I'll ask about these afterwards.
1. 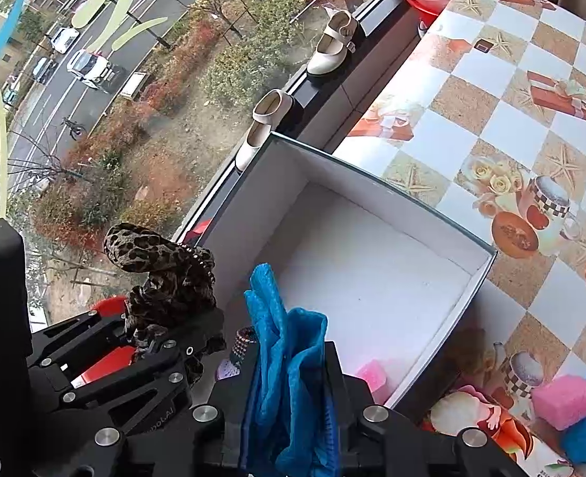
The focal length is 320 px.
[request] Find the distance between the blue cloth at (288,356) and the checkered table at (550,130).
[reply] 36.1 cm.
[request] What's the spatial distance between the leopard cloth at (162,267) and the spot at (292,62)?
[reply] 156.5 cm.
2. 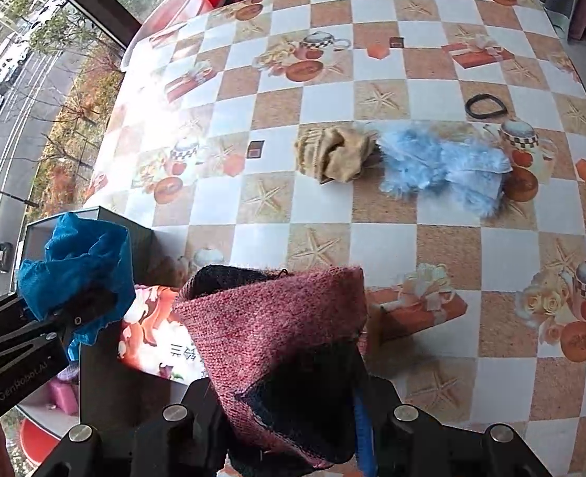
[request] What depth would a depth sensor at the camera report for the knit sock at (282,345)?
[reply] 7.7 cm.
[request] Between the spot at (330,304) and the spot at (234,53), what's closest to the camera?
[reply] The spot at (330,304).
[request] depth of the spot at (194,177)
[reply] 40.5 cm.
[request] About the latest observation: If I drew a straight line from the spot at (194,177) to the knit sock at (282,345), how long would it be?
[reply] 36.7 cm.
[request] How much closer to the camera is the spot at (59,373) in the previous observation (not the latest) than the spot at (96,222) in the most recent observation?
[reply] 5.4 cm.
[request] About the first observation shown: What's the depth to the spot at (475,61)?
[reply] 30.6 cm.
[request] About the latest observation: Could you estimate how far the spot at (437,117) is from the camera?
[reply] 32.3 cm.
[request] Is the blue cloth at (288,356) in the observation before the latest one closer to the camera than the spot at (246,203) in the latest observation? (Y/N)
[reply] Y.
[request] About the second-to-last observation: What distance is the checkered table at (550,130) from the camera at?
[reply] 25.7 cm.
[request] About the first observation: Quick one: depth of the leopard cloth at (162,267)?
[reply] 17.1 cm.
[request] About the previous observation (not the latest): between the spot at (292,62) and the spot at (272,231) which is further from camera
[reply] The spot at (292,62).
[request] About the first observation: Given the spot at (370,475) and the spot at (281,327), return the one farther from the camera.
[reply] The spot at (281,327).
